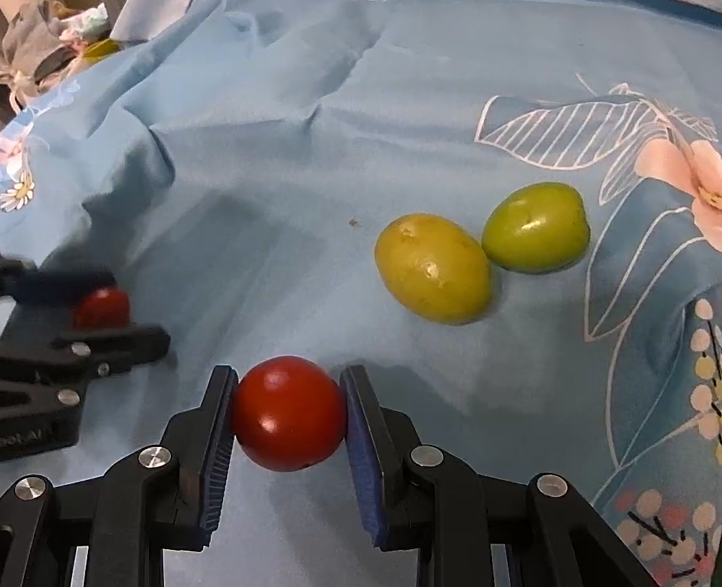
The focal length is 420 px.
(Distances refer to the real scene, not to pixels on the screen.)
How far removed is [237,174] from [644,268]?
20.5 cm

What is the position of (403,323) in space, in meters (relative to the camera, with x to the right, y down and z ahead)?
(0.016, 0.012, 0.162)

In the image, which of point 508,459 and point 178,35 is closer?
point 508,459

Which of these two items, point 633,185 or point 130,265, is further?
point 130,265

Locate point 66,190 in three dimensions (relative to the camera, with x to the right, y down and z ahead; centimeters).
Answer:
(-18.1, -6.3, 21.0)

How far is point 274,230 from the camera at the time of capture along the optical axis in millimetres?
200

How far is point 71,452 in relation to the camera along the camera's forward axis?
0.146 metres

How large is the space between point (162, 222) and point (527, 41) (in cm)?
28.9

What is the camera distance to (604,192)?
0.534 ft

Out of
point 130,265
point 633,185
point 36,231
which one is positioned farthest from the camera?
point 36,231

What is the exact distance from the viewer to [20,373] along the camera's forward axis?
99 millimetres

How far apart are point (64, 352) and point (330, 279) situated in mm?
110

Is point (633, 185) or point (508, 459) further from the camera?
point (633, 185)

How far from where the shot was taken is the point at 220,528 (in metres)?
0.125

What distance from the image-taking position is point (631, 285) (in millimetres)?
137

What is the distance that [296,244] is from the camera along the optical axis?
0.193 m

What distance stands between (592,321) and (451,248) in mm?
65

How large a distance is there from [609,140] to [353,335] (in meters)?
0.147

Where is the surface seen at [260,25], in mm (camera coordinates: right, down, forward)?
(-82, -242, 318)

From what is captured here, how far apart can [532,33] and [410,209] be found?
8.58 inches

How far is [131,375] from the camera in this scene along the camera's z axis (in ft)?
0.545

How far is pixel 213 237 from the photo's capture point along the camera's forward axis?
8.05 inches

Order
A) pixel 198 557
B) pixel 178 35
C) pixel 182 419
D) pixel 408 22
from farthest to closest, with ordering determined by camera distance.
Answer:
pixel 178 35 > pixel 408 22 > pixel 198 557 > pixel 182 419
